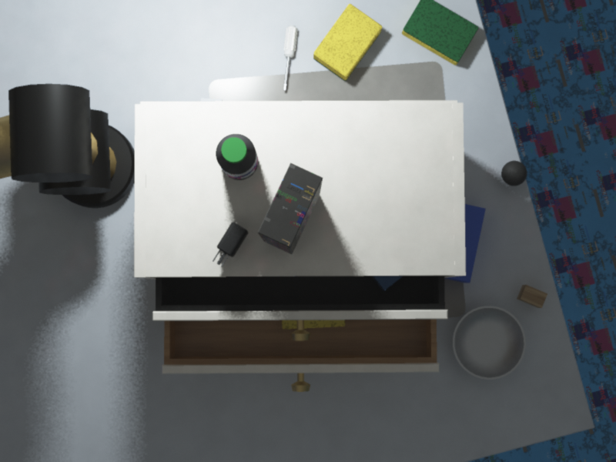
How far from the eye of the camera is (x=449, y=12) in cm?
158.6

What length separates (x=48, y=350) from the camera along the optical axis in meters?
1.576

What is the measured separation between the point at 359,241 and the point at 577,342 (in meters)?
1.100

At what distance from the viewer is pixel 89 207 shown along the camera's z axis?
1577 millimetres

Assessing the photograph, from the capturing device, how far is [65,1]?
1.611 meters

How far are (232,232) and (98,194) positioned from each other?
36.6cm

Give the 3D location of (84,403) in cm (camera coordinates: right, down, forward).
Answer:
(-34.9, 27.0, 157.2)

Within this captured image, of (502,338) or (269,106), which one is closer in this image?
(269,106)

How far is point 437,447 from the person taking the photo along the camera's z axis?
157.1 centimetres

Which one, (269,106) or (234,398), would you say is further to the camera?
(234,398)

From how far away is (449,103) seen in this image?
132.8 cm

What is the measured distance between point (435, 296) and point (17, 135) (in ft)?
1.925

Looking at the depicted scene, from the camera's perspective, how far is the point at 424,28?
62.38 inches

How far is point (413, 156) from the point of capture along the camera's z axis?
1323 mm

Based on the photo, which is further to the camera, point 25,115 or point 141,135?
point 141,135

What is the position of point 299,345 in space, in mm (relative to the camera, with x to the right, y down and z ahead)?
(-12, 168, 1476)

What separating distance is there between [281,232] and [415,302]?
1.124ft
